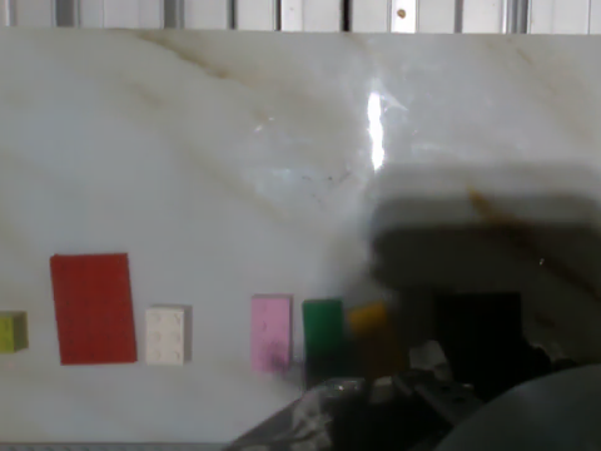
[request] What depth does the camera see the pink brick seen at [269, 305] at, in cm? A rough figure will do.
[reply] about 24 cm
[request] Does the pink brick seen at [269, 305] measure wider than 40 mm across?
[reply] no
